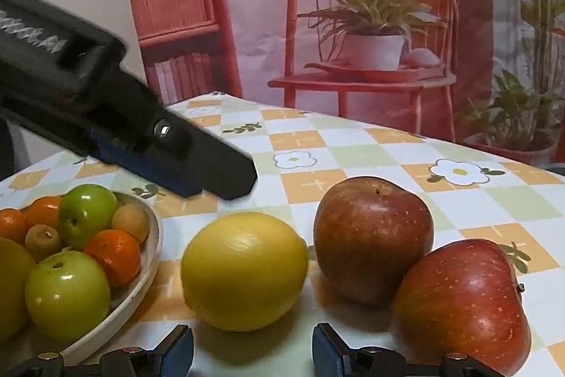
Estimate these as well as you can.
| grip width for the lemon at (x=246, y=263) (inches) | 2.2 |
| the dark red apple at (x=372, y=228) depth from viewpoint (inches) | 6.5 |
